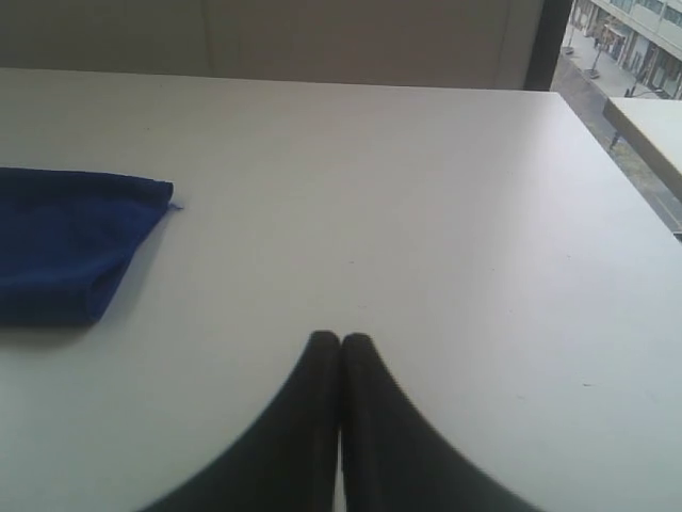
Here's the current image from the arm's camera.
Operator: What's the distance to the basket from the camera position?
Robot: I don't see the basket anywhere in the frame.
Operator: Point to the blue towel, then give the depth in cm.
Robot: <70, 244>, 40.8 centimetres
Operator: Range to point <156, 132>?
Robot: 57.9 centimetres
